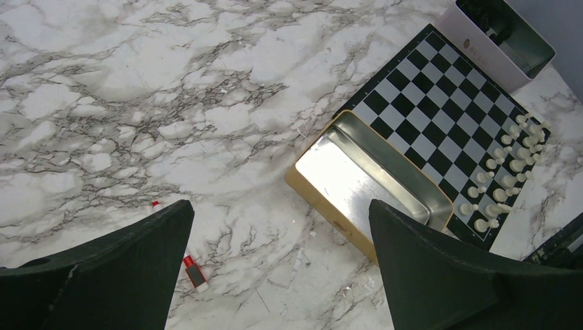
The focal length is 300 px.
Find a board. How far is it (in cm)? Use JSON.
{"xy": [442, 113], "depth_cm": 46.3}
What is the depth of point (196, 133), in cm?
37.6
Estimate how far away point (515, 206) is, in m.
0.461
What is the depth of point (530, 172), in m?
0.458
